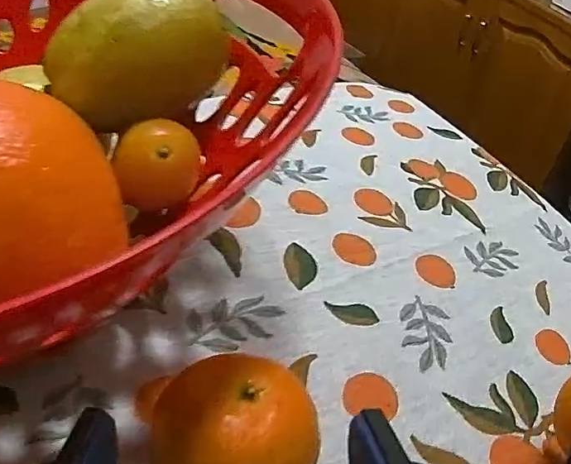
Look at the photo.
### Depth estimate for the spot at <391, 69>, please.
1631 mm

### is the spot at <230, 18> further away than 2000 mm from cam
(yes/no)
no

### Compute the depth of the spot at <386, 129> in camera coordinates.
319 mm

### Which is closest to the camera between the spot at <489, 148> and the spot at <200, 456>?
the spot at <200, 456>

